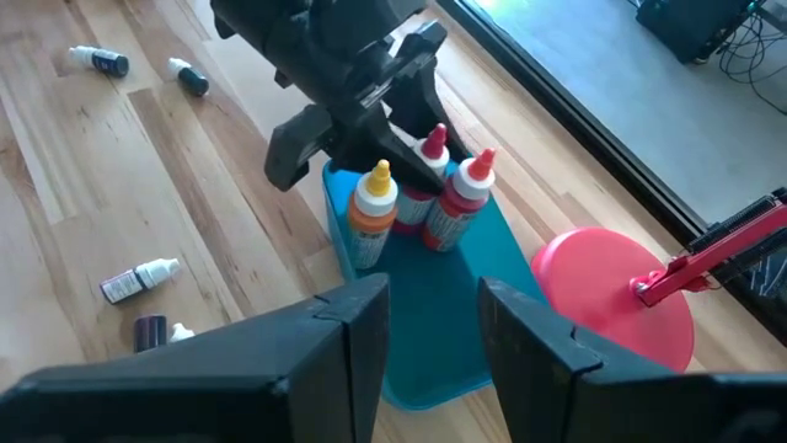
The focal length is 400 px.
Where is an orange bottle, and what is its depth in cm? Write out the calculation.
Pixel: (373, 201)
Edge pixels: (348, 213), (394, 216)
Size in pixels = √((394 − 348)² + (216 − 213)²) = 46 px
Actual size ≈ 3.1 cm
Depth = focal length × actual size / size in pixels = 400 × 3.1 / 46 = 27.0 cm
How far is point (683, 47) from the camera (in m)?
2.388
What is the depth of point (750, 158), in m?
2.050
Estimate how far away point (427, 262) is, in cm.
35.4
